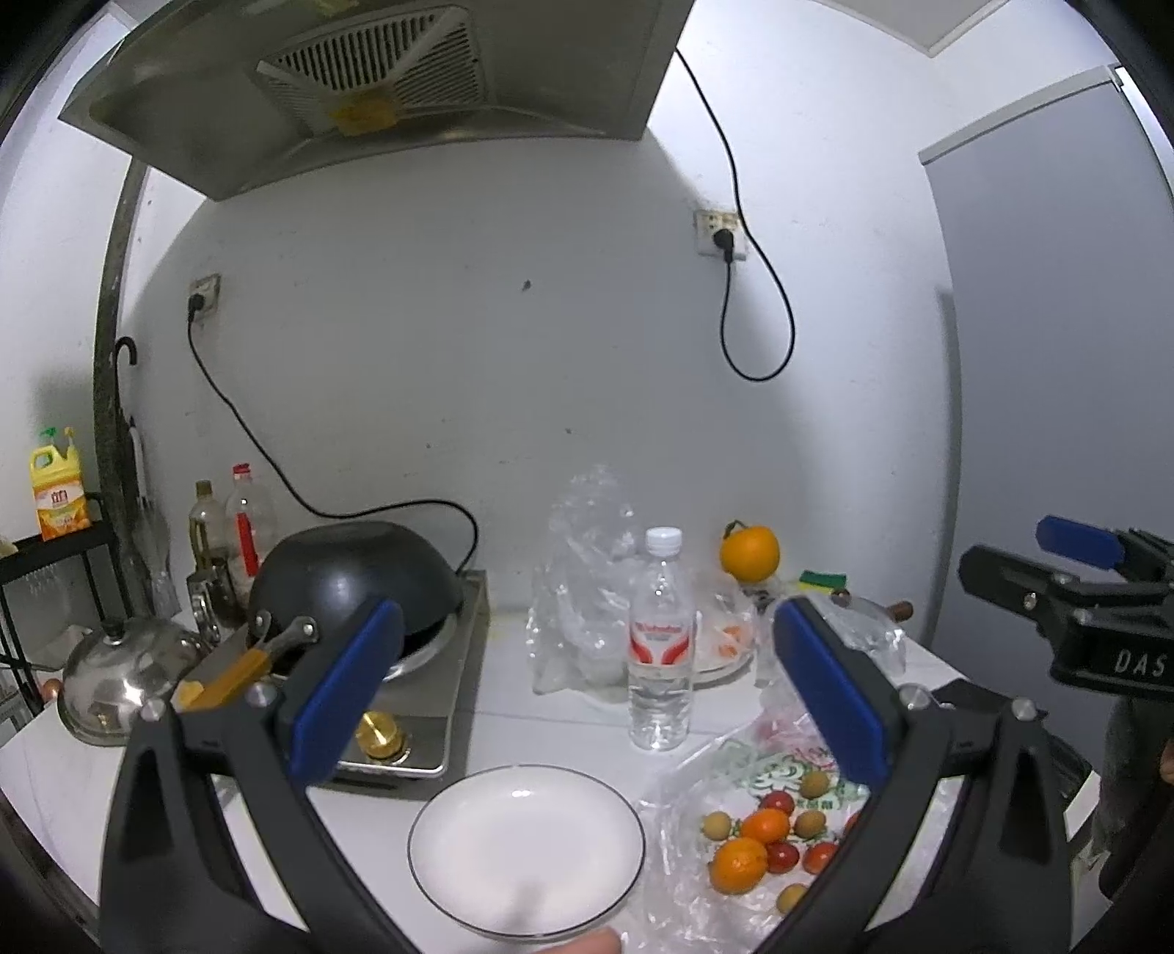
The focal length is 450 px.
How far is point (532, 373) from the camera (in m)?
0.689
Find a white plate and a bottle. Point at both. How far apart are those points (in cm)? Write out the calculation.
White plate: pixel (523, 853), depth: about 25.6 cm
Bottle: pixel (662, 617), depth: about 37.1 cm
Gap in the image plane: about 20.7 cm
Depth gap = 37.1 - 25.6 = 11.5 cm
Distance = sqrt(gap in the image plane^2 + depth gap^2) = sqrt(20.7^2 + 11.5^2) = 23.7 cm
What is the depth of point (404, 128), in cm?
58.6
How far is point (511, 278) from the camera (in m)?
0.667
